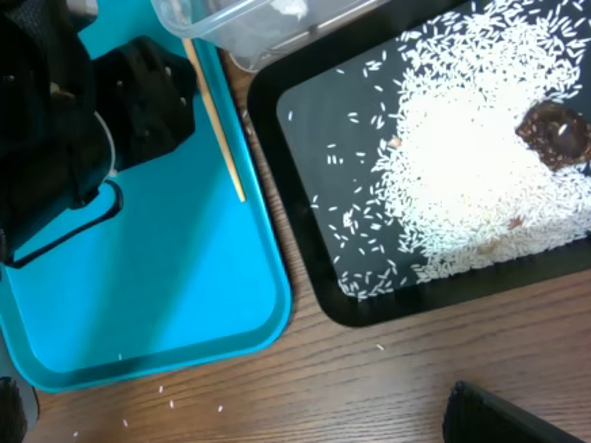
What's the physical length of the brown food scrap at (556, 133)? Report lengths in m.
About 0.043 m, I think.
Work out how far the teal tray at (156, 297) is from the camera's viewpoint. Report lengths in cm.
The teal tray at (156, 297) sits about 39.0 cm away.
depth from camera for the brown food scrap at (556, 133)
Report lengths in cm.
I'd estimate 25.6 cm.
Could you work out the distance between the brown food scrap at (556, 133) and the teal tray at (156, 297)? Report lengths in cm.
It comes to 31.1 cm.
